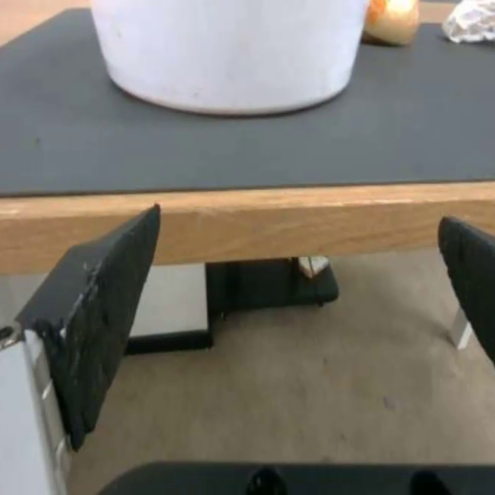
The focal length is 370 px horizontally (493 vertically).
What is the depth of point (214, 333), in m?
1.146
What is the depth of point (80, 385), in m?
0.081
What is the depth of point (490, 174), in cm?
19.6
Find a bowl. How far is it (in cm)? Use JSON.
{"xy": [226, 34], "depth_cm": 19.9}
